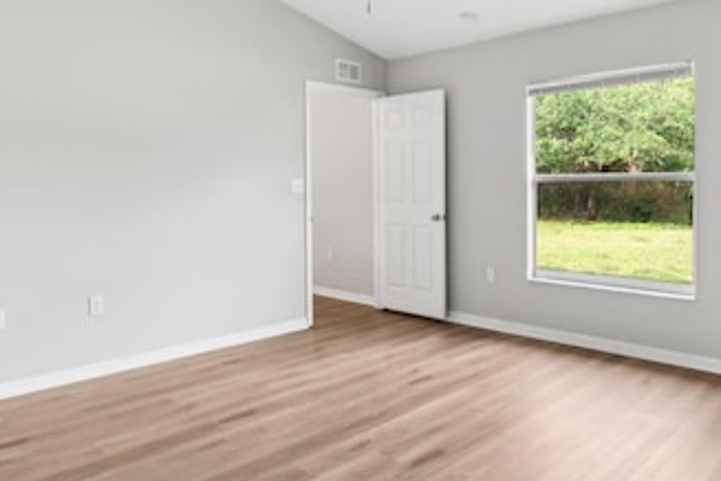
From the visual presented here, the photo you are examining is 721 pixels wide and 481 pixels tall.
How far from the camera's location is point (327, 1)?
4746 mm

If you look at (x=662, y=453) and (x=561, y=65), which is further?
(x=561, y=65)

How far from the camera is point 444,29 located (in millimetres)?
4842

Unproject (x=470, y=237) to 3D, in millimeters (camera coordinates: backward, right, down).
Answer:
(-5216, 1031, -42)

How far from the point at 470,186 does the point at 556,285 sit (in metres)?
1.19

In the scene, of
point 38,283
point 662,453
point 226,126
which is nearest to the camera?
point 662,453

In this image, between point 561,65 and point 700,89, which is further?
point 561,65

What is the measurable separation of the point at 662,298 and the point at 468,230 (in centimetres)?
180

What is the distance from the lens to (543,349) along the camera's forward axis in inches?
173

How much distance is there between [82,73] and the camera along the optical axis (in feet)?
13.4

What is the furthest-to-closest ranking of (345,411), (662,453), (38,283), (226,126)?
(226,126) → (38,283) → (345,411) → (662,453)

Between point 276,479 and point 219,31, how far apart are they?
3.40 metres

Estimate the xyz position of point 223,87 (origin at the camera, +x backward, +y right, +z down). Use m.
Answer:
(-4.70, -1.04, -1.23)

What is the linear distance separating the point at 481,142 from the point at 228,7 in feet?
7.73

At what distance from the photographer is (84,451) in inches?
121

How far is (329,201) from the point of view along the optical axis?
7.05m

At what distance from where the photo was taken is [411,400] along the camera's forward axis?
3479mm

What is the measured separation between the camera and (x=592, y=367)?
391cm

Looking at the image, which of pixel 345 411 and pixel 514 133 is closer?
pixel 345 411

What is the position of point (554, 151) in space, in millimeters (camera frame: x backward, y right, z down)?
(-4619, 1625, -745)

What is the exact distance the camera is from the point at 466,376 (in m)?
3.88

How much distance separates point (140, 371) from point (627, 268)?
3.61m

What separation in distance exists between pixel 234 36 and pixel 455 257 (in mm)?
2678
